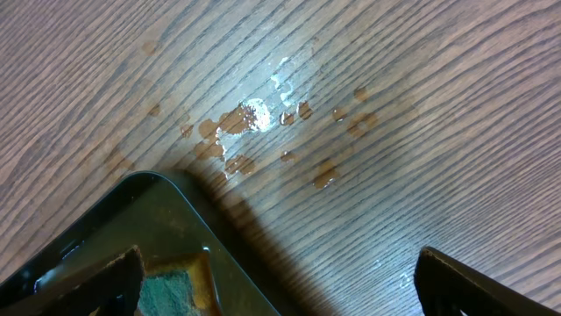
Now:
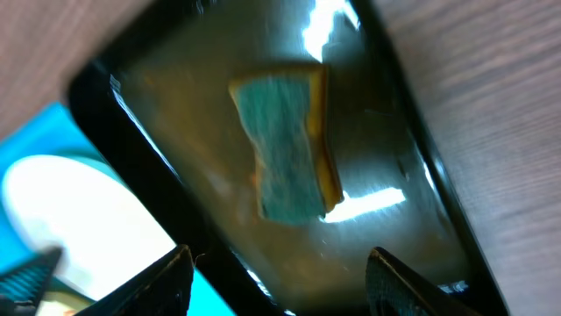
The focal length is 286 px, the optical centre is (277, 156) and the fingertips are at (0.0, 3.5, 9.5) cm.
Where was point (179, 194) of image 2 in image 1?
out of view
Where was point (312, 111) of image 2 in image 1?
[197, 292]
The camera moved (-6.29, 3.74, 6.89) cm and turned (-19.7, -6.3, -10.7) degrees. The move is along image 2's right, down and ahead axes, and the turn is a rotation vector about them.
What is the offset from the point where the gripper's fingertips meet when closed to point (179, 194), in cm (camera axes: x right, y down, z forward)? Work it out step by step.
Same point in image 1: out of view, so can't triangulate
Depth by eye ≈ 22.7 cm
Right of the camera = (x − centre x) × depth / focal length = (179 − 277) × 22.7 / 286 = -7.8 cm
Down from the camera = (y − centre y) × depth / focal length = (194 − 156) × 22.7 / 286 = 3.0 cm
Offset = (right, down, depth) − fingertips = (-7.8, 3.0, 22.7) − (0.0, 3.5, 9.5) = (-7.8, -0.5, 13.2) cm
Between the fingers? no
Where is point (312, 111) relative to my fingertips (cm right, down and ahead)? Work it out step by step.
Same point in image 1: (197, 292)
Lens distortion: small
Corrected for the turn = (197, 292) rotated by (19.7, 6.3, 10.7) degrees = (223, 171)
Shift in x = 223 − 312 = -89 px
Pixels from centre = 223 − 277 = -54 px
Depth = (focal length × move right − pixels from centre × move ahead) / shift = (286 × (-6.29) − (-54) × 6.89) / (-89) = (-1798.94 − (-372.06)) / (-89) = -1426.88 / (-89) = 16.0 cm
Right of the camera = (x − centre x) × depth / focal length = (312 − 277) × 16.0 / 286 = 2.0 cm
Down from the camera = (y − centre y) × depth / focal length = (111 − 156) × 16.0 / 286 = -2.5 cm
Offset = (right, down, depth) − fingertips = (2.0, -2.5, 16.0) − (0.0, 3.5, 9.5) = (2.0, -6.0, 6.5) cm
Between the fingers? no
